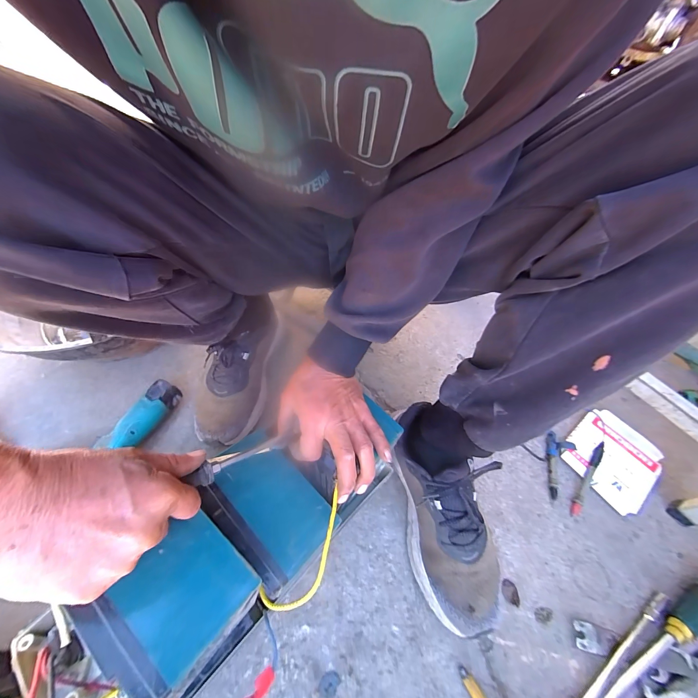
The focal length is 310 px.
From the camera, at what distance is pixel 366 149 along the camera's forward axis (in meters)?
0.22

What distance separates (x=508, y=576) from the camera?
1.379ft

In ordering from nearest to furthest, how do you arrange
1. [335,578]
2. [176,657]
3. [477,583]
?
[176,657], [477,583], [335,578]

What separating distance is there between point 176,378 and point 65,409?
0.594 feet

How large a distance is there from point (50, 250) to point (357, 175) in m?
0.22

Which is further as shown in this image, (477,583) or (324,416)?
(477,583)

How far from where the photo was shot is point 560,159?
0.22 meters

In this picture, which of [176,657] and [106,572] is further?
[176,657]

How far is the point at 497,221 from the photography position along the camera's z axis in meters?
0.27

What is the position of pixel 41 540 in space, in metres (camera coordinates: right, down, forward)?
(-0.171, 0.106, 0.172)

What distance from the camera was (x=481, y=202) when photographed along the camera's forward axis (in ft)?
0.83

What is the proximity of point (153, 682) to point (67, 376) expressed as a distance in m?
0.55

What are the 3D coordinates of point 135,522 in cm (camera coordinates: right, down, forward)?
(-13.6, 11.1, 19.6)

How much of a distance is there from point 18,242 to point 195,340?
21.5cm

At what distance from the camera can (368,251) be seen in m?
0.31

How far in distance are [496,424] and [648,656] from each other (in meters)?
0.38

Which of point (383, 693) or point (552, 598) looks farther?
point (552, 598)

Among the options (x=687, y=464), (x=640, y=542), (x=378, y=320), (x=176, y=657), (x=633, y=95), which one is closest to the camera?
(x=633, y=95)

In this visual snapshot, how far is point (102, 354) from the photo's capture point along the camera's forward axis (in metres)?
0.49

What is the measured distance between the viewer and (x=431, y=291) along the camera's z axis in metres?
0.32

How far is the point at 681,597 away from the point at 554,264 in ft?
1.69

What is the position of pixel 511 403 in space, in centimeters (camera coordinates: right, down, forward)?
(15.4, 5.2, 29.3)

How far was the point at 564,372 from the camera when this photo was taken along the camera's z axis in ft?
0.85
